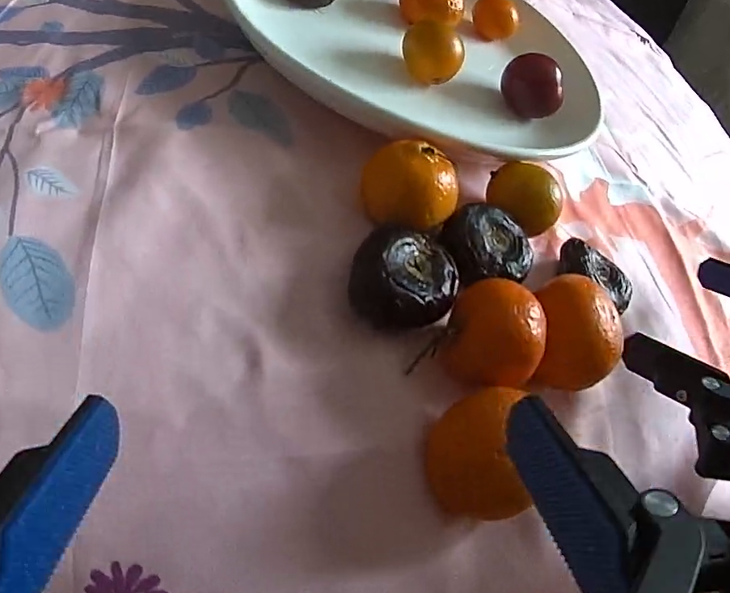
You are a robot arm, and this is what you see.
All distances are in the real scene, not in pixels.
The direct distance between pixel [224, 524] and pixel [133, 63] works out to 22.0 cm.
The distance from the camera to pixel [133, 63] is 21.6 cm.
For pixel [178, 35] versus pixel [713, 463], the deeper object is pixel [178, 35].
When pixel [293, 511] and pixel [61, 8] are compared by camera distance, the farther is pixel [61, 8].
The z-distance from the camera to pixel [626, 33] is 46.5 cm.
